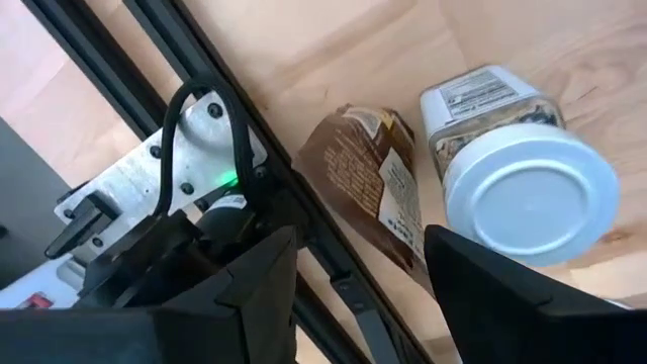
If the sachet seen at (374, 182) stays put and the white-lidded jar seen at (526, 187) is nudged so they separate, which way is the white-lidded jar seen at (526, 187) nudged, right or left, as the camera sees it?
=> right
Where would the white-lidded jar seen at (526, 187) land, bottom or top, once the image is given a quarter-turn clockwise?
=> bottom
